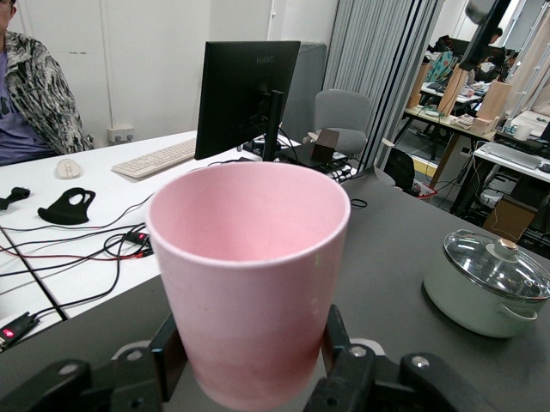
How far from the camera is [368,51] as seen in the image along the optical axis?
229.6cm

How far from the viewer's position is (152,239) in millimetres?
99

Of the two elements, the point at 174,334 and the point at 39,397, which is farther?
the point at 174,334

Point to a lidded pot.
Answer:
(490,287)

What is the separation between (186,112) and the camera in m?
2.68

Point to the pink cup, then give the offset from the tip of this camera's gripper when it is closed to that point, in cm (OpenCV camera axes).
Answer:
(249, 275), offset (0.3, -4.5, -7.6)

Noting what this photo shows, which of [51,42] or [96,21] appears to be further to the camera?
[96,21]

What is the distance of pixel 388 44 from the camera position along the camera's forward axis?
7.163 feet

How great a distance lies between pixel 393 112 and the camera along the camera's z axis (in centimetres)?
128.1

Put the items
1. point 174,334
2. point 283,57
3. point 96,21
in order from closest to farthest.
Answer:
point 174,334 < point 283,57 < point 96,21

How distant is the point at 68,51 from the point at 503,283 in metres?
2.32

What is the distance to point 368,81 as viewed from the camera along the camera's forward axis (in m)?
2.36

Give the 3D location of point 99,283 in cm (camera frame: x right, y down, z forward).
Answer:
(-38.4, 16.0, 71.1)

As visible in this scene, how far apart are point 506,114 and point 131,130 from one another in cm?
270.0

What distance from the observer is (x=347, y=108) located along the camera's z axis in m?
2.25

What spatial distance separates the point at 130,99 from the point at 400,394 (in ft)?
8.47

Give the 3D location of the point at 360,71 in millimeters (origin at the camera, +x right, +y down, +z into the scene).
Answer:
(593, -990, 2378)

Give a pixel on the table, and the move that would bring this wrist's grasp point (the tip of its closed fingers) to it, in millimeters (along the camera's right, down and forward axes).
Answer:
[394,257], offset (345, 76, 787)

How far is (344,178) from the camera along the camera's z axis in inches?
52.23

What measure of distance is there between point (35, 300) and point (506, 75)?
2930 millimetres
